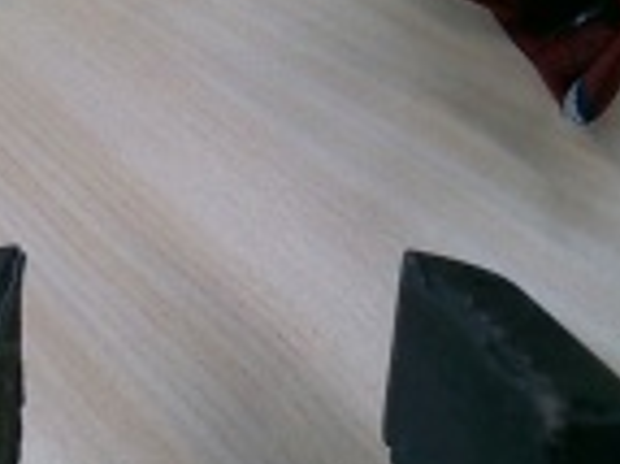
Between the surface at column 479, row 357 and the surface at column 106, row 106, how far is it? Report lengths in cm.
11.6 cm.
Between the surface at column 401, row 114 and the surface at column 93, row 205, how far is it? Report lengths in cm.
5.8 cm.
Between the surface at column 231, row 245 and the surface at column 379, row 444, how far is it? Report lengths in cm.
4.2 cm.
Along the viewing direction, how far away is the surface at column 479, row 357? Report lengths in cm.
8.6 cm.
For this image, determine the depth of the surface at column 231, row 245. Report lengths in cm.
16.5 cm.
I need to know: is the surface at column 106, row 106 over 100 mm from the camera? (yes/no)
Yes.
